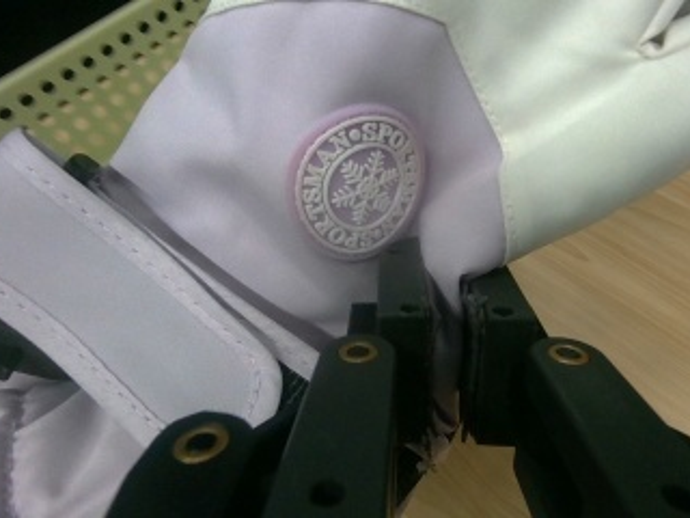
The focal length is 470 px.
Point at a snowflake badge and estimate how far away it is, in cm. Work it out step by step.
Position in the image: (356, 169)
Opposite edges: (310, 236), (409, 127)
Size in the image = √((409 - 310)² + (236 - 127)²) = 147 px
True size ≈ 2.9 cm
Depth = focal length · true size / size in the image = 470 · 2.9 / 147 = 9.3 cm
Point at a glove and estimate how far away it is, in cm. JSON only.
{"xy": [354, 124], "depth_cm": 8.4}
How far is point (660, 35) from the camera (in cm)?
8.2
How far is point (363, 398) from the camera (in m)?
0.062
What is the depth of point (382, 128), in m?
0.086
